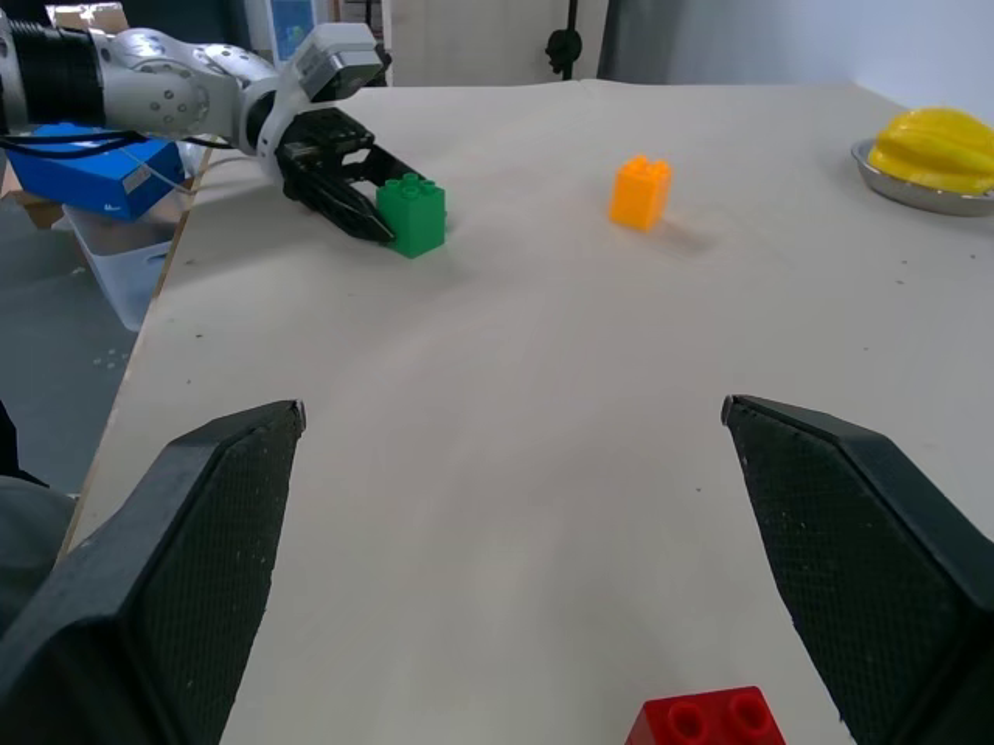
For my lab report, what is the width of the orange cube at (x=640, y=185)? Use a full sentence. A gripper closing on the orange cube at (x=640, y=185) needs an opening of about 3.8cm.
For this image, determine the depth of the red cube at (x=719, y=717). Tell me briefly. The depth at the red cube at (x=719, y=717) is 14.9cm.
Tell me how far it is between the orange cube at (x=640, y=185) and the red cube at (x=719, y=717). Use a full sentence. The distance of the orange cube at (x=640, y=185) from the red cube at (x=719, y=717) is about 35.7cm.
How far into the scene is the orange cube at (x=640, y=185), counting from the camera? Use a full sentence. Measured from the camera, the orange cube at (x=640, y=185) is 42.9cm away.
